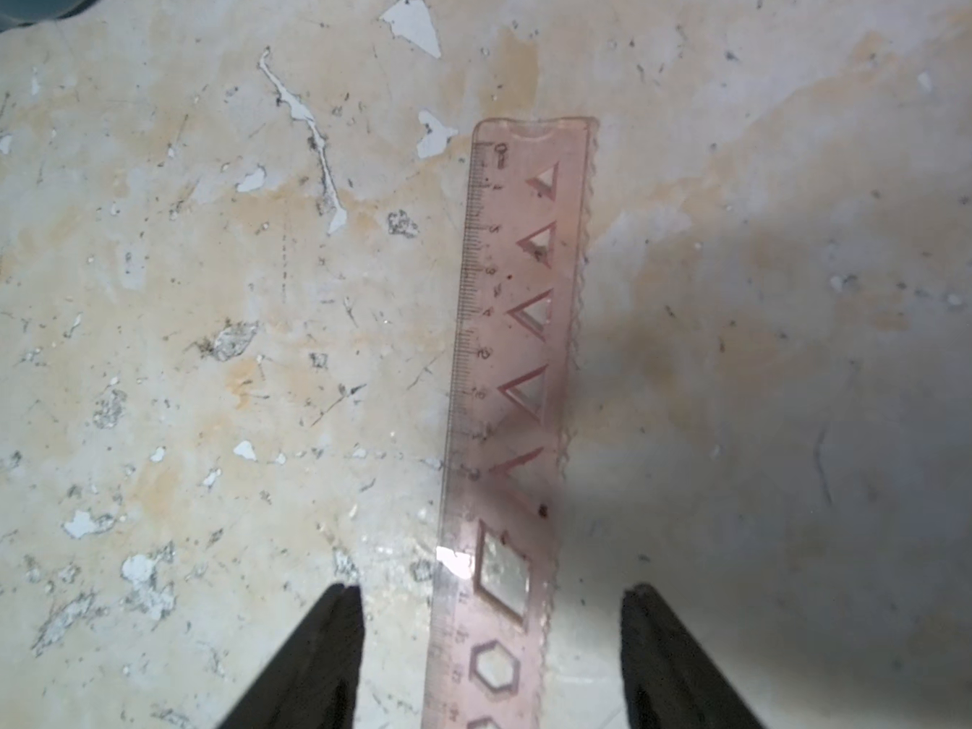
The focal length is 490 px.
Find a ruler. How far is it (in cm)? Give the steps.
Position in the image: (529, 160)
Opposite edges: (447, 444), (563, 454)
Span in pixels = sqrt((563 - 447)^2 + (454 - 444)^2) = 116 px
True span ≈ 3.1 cm
Distance from the camera = focal length * true span / span in pixels = 490 * 3.1 / 116 = 13.1 cm
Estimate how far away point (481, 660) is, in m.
0.132
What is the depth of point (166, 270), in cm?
15.9
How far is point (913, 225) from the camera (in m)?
0.102
